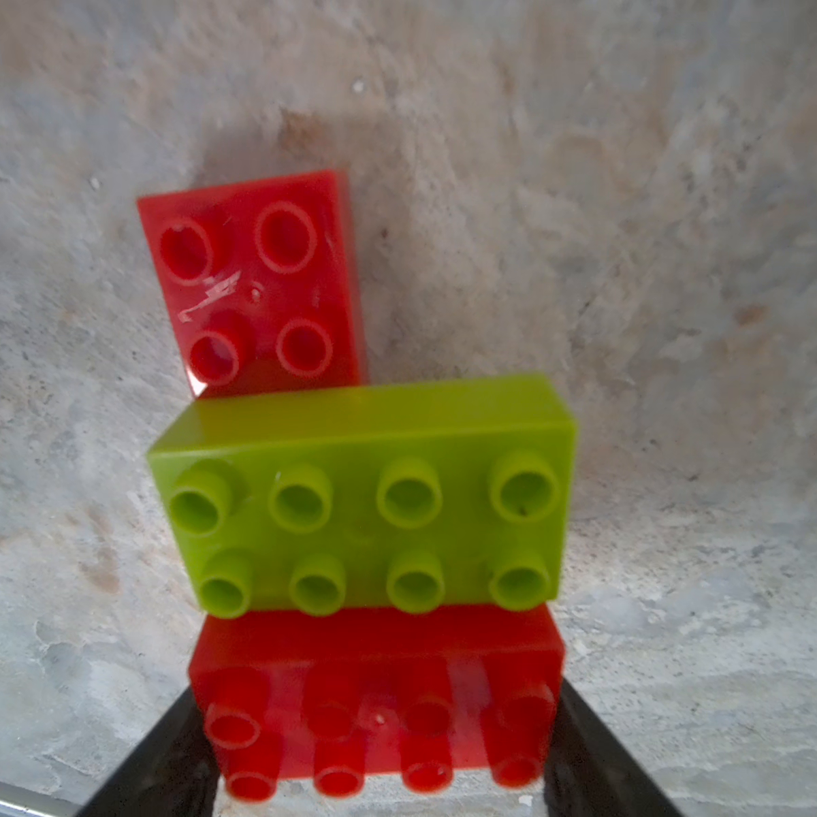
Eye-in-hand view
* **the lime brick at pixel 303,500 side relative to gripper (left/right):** left
